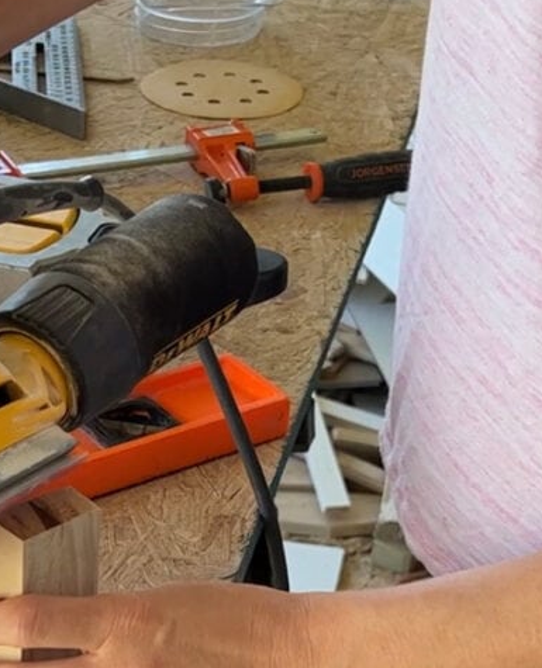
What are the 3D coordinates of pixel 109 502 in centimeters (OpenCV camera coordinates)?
(-10, 10, 92)

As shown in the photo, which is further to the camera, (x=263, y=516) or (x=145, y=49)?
(x=145, y=49)

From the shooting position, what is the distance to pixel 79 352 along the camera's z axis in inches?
29.0

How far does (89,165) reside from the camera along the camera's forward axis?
49.7 inches

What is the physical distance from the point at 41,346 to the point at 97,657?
0.53ft

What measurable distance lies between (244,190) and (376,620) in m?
0.65

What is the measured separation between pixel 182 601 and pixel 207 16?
1.03 m

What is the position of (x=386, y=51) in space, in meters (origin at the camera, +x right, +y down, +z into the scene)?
(0.12, -0.29, 1.59)

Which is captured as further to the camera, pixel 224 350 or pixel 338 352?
pixel 338 352

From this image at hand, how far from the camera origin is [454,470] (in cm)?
84

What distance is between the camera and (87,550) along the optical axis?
0.71 metres

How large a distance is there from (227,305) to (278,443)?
17 centimetres

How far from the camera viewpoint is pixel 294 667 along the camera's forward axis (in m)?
0.67

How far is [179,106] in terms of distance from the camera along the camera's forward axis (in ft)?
4.65

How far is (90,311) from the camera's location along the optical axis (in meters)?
0.75

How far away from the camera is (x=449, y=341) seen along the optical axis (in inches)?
32.7

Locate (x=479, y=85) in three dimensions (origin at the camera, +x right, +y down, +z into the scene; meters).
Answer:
(0.10, -0.12, 0.77)

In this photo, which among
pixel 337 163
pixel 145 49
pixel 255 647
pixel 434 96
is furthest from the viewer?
pixel 145 49

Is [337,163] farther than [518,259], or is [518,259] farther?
[337,163]

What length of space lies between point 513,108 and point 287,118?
69 cm

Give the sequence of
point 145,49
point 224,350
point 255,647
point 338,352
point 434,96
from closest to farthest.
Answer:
point 255,647 < point 434,96 < point 224,350 < point 145,49 < point 338,352

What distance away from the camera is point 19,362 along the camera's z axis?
0.73m

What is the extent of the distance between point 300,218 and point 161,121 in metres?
0.21
